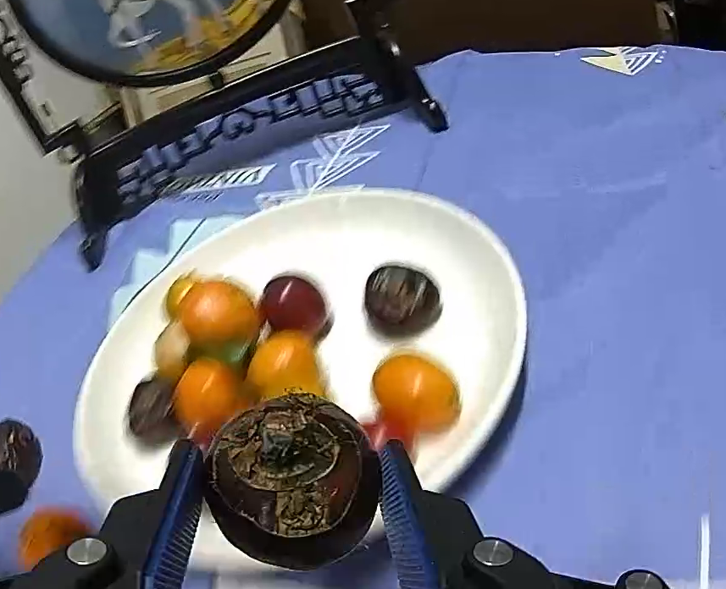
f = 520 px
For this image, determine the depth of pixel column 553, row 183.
Roughly 369mm
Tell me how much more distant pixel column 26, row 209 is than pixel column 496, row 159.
Roughly 835mm
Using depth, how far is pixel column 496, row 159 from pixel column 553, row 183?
Roughly 65mm
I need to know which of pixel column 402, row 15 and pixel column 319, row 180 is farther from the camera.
Pixel column 402, row 15
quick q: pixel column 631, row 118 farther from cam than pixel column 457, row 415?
Yes
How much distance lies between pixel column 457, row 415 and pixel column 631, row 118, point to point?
Roughly 345mm
